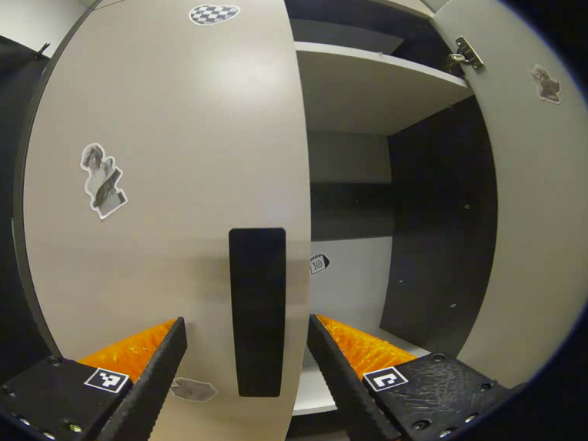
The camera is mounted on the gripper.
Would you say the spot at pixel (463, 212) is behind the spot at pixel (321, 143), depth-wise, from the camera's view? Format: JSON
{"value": false}
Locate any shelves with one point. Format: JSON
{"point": [378, 80]}
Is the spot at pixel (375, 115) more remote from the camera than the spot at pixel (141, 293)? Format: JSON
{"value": true}
